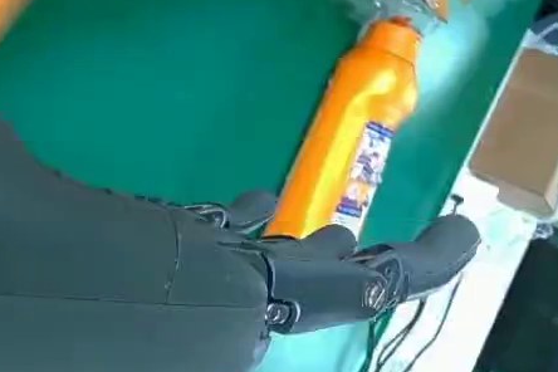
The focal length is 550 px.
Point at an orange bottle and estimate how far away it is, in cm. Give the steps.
Position in the image: (373, 91)
Endpoints: (315, 117), (389, 149)
Span in the image = sqrt((389 - 315)^2 + (149 - 117)^2) = 81 px
Real span ≈ 7.0 cm
Distance from the camera = focal length * real span / span in the image = 550 * 7.0 / 81 = 47.5 cm
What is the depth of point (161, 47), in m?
0.343
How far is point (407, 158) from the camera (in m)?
0.649
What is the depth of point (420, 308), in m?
0.762
